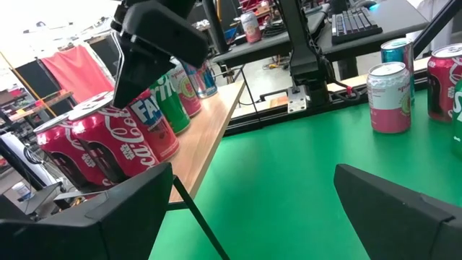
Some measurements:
**In the camera image, which one lacks the other on its left side: the red can at [445, 61] or the Coke can at [58, 143]?
A) the Coke can
B) the red can**
A

**If you scanned the image starting at its left edge, which would you reach last, the red can at [445, 61] or the Coke can at [58, 143]?
A) the Coke can
B) the red can**
B

